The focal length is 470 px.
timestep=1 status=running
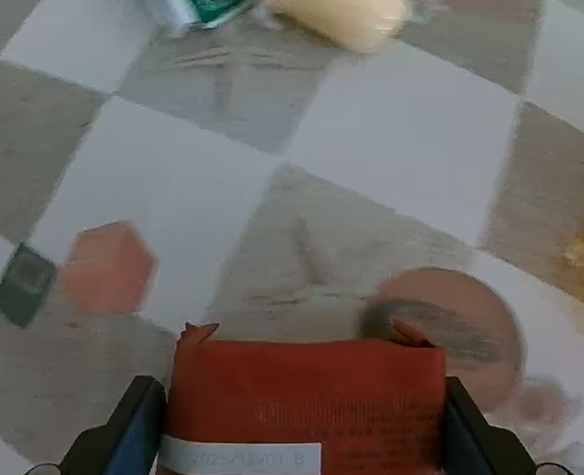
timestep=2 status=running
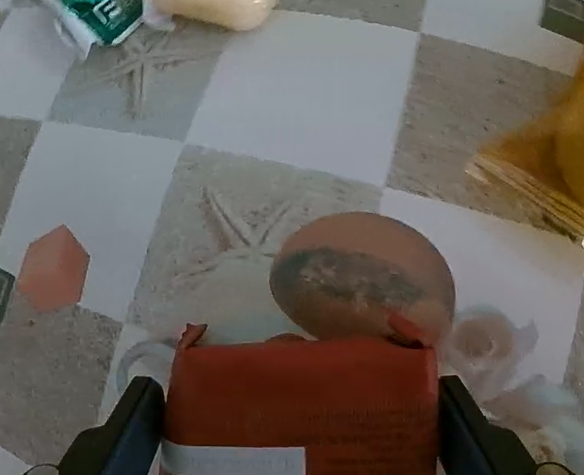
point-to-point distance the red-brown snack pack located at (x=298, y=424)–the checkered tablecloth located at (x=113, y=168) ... 105 mm
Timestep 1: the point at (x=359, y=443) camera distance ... 93 mm
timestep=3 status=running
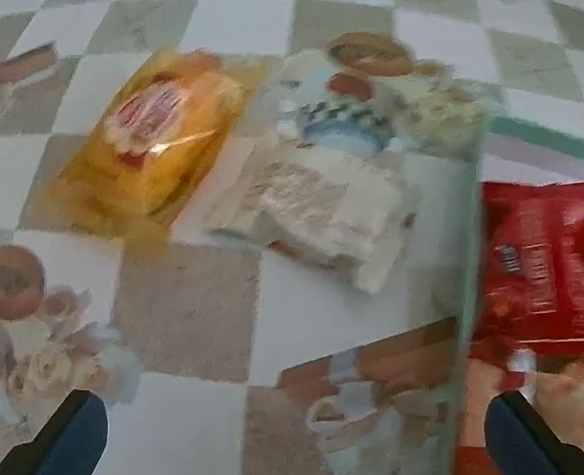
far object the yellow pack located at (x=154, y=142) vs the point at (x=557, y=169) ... the point at (x=557, y=169)
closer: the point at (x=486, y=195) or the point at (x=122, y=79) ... the point at (x=486, y=195)
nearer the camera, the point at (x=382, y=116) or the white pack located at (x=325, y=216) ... the white pack located at (x=325, y=216)
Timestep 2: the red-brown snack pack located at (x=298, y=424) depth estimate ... 94 mm
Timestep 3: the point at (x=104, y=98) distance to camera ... 247 mm
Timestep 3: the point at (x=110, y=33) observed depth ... 272 mm
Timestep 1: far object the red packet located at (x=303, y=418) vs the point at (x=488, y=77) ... the point at (x=488, y=77)
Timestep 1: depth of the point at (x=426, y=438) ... 94 mm
